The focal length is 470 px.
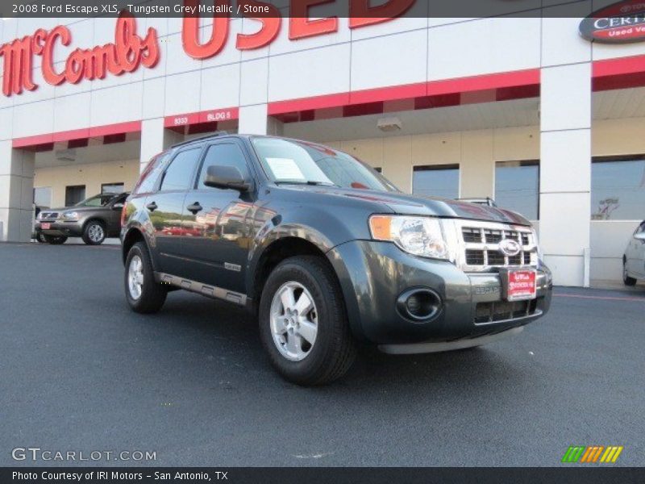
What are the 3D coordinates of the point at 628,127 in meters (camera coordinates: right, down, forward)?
(7.94, -2.96, 12.31)

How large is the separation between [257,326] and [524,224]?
2699mm

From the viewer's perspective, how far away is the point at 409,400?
9.65 feet

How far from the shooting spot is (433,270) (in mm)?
2699

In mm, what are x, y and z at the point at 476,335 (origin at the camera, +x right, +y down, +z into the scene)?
(949, 572, 2914)

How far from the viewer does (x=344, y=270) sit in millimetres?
2809

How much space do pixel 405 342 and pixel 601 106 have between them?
1149cm

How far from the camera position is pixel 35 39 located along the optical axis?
56.4 ft

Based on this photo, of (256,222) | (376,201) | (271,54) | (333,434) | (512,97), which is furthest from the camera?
(271,54)

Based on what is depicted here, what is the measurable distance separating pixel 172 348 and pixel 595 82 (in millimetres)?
9580

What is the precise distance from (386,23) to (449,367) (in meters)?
9.69

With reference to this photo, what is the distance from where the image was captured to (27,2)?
17969mm

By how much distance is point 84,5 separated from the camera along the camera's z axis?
54.3 ft

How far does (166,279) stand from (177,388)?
1838 mm

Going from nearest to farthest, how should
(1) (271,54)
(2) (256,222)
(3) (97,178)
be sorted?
(2) (256,222) < (1) (271,54) < (3) (97,178)

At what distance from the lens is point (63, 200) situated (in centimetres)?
2314

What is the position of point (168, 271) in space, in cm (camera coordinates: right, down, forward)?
(-150, 29, 464)

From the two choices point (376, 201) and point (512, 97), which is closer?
point (376, 201)

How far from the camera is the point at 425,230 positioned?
9.24 feet

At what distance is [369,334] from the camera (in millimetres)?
2709

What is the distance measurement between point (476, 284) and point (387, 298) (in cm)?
56

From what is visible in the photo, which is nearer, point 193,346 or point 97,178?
point 193,346

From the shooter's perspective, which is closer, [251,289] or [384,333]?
[384,333]
